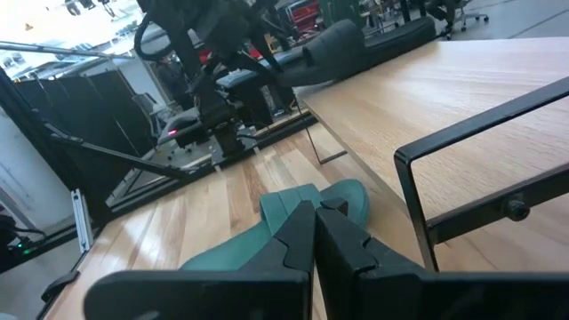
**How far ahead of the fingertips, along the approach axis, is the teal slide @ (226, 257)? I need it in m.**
Around 0.200 metres forward.

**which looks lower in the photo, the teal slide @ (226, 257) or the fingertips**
In the photo, the teal slide @ (226, 257) appears lower than the fingertips.

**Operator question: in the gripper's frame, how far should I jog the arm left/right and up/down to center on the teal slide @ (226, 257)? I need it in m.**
You'd move 0.086 metres left and 0.183 metres down.

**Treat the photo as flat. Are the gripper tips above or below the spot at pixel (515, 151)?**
The gripper tips appear below the spot at pixel (515, 151) in the photo.

